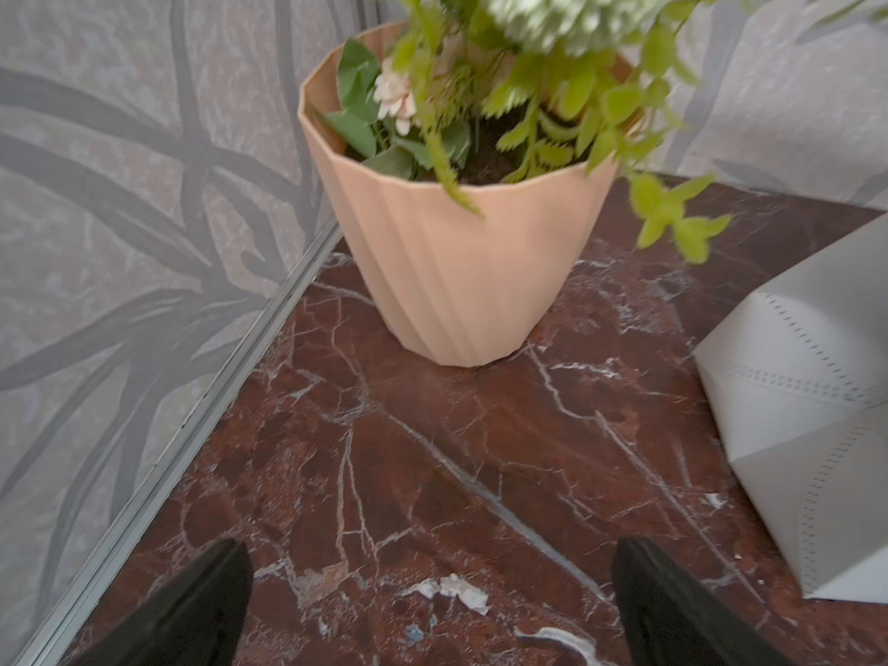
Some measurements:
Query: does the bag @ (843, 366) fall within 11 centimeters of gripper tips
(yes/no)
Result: No.
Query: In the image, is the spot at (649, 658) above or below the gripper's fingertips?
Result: Below.
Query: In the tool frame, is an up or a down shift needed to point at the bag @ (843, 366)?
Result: Down.
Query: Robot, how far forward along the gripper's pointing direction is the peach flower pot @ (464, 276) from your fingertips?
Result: About 14.8 centimeters.
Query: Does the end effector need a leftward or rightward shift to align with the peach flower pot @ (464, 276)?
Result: Right.
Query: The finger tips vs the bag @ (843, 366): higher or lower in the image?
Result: Lower.
